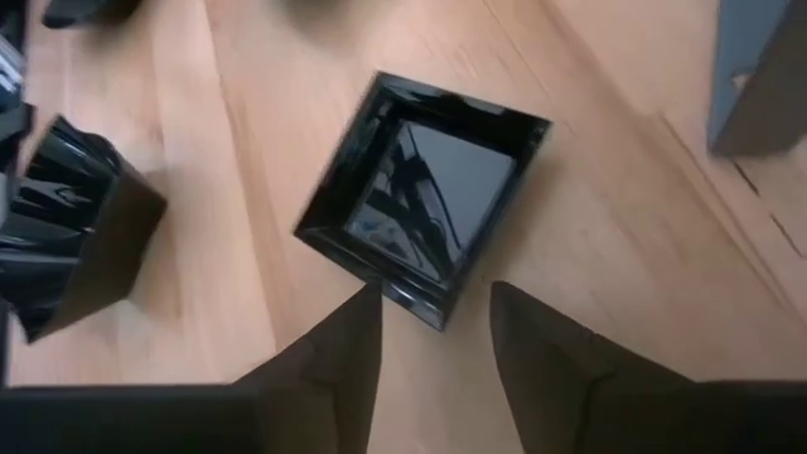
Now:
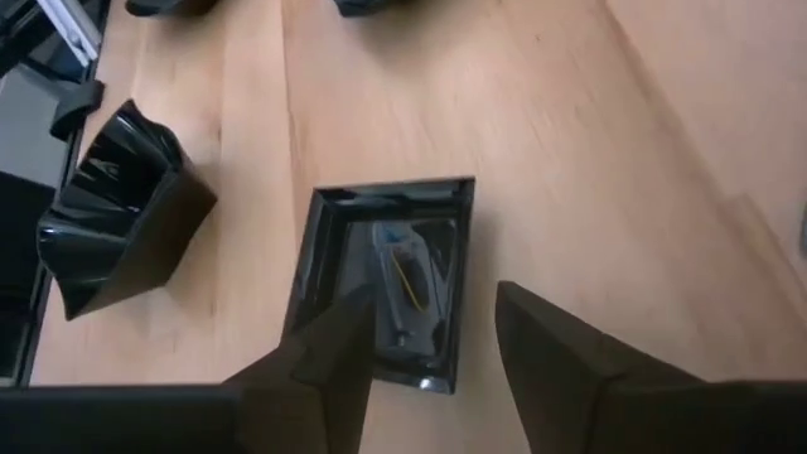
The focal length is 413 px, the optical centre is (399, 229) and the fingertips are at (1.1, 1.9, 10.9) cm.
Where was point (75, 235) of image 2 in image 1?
[26, 262]
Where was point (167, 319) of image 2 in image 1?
[134, 329]
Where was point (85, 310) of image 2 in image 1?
[44, 332]
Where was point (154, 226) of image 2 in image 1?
[104, 237]
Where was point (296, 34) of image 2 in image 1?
[223, 25]
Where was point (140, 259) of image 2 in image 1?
[94, 272]
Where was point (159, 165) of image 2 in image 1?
[103, 177]
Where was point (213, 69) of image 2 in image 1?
[144, 74]
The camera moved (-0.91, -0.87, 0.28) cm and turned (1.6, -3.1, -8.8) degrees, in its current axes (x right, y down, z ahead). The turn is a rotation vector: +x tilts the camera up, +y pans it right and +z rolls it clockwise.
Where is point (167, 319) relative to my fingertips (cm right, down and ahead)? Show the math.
Match in image 1: (134, 329)
Lens distortion: small
Without the rotation = (134, 329) rotated by (-1.6, 3.1, 8.8) degrees = (151, 299)
Disparity in y = 299 - 319 = -20 px
Pixels from centre = 299 - 229 = 70 px
Depth = (focal length · move down - pixels from centre · move ahead) / disparity = (413 · (-0.87) - 70 · 0.28) / (-20) = (-359.31 - 19.6) / (-20) = -378.91 / (-20) = 18.9 cm
Right of the camera ≈ -10.8 cm
Down from the camera ≈ 4.2 cm
From the fingertips = (right, down, depth) - fingertips = (-10.8, 4.2, 18.9) - (1.1, 1.9, 10.9) = (-11.9, 2.3, 8.0) cm
Between the fingers? no
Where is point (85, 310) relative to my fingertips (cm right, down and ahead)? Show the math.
Match in image 1: (44, 332)
Lens distortion: small
Without the rotation = (44, 332) rotated by (-1.6, 3.1, 8.8) degrees = (68, 288)
Disparity in y = 288 - 310 = -22 px
Pixels from centre = 288 - 229 = 59 px
Depth = (focal length · move down - pixels from centre · move ahead) / disparity = (413 · (-0.87) - 59 · 0.28) / (-22) = (-359.31 - 16.52) / (-22) = -375.83 / (-22) = 17.1 cm
Right of the camera ≈ -13.2 cm
Down from the camera ≈ 3.4 cm
From the fingertips = (right, down, depth) - fingertips = (-13.2, 3.4, 17.1) - (1.1, 1.9, 10.9) = (-14.3, 1.5, 6.2) cm
Between the fingers? no
